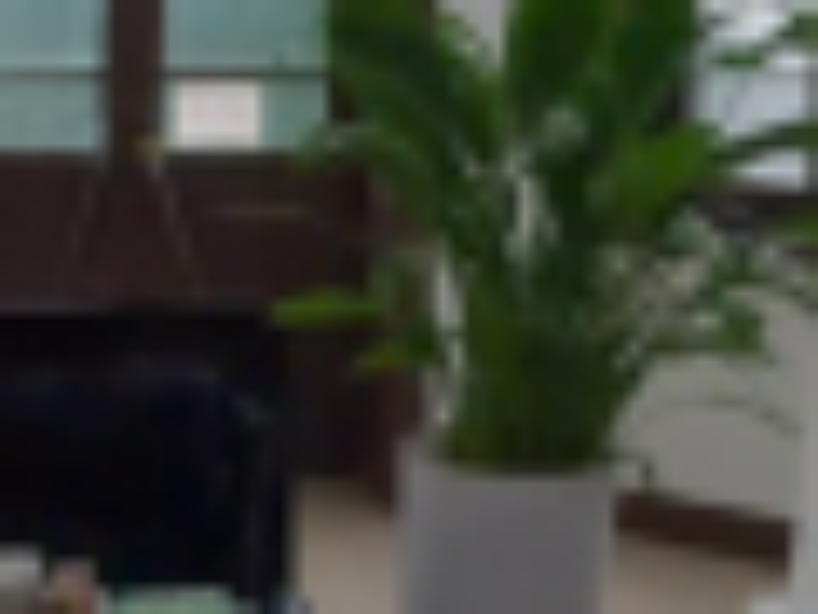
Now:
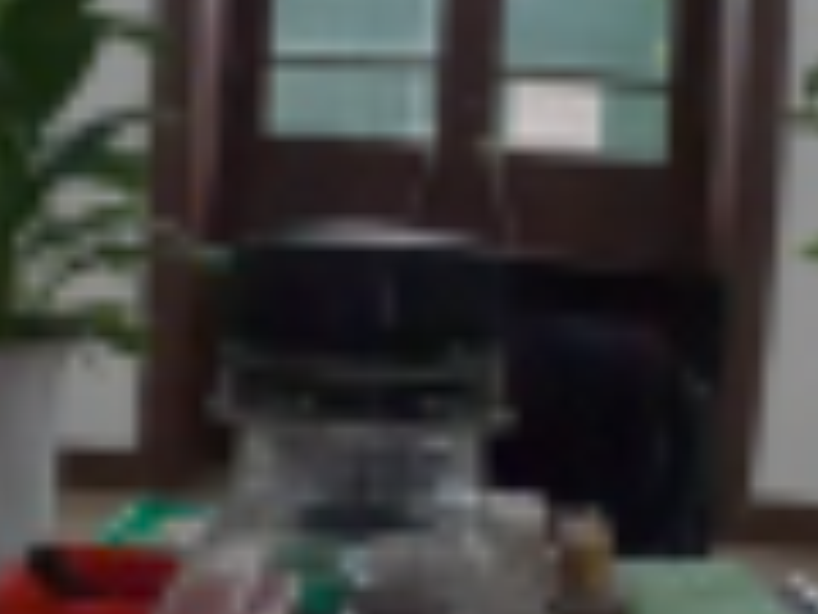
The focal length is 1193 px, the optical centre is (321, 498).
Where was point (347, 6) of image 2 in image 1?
[15, 23]
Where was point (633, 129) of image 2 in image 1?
[293, 122]
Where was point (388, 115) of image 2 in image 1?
[57, 127]
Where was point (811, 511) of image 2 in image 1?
hidden
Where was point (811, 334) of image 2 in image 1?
hidden
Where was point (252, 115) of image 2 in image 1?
out of view
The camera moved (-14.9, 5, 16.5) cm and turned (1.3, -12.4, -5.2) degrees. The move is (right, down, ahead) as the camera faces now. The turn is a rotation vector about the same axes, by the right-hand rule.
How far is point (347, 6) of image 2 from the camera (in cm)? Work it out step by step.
Same point in image 1: (15, 23)
Lens distortion: too large to triangulate
Depth ~ 357.4 cm
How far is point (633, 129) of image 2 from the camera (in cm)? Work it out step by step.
Same point in image 1: (293, 122)
Lens distortion: too large to triangulate
Depth ~ 356.0 cm
